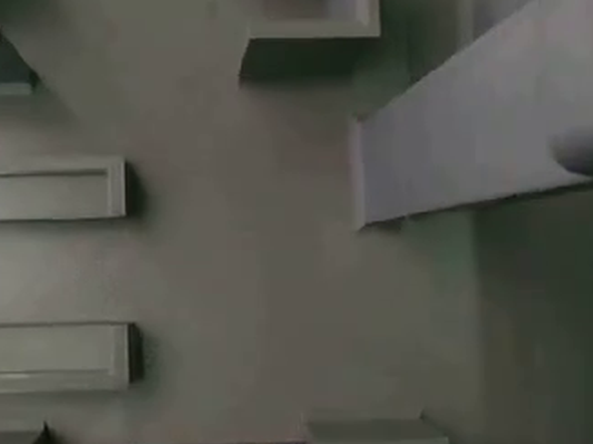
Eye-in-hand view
Question: I need the actual distance from pixel (29, 305) to pixel (365, 176), not the on-screen one. [inches] No need to be exact. Return JSON.
Answer: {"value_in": 4}

Question: Find the distance between pixel (189, 234) and the camera. [inches] No need to be exact. Return JSON.
Answer: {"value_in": 8}

Question: Estimate the camera's range to pixel (29, 305). [inches] No need to be exact. Return JSON.
Answer: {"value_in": 8}

